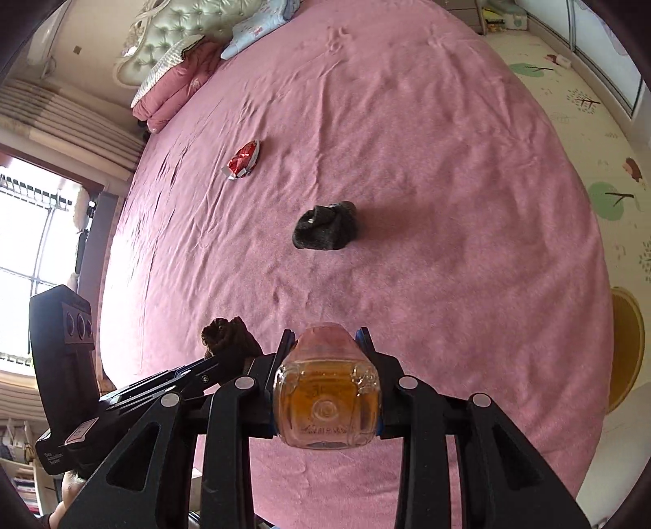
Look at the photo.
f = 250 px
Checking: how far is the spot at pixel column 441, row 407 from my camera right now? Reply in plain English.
From the lens, the spot at pixel column 441, row 407 is about 6.4 centimetres away.

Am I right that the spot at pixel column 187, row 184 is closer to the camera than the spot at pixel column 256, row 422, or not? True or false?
false

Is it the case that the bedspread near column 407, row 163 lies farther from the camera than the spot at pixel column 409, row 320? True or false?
true

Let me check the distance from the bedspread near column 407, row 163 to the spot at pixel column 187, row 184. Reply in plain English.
The straight-line distance between the bedspread near column 407, row 163 and the spot at pixel column 187, row 184 is 63.0 centimetres.

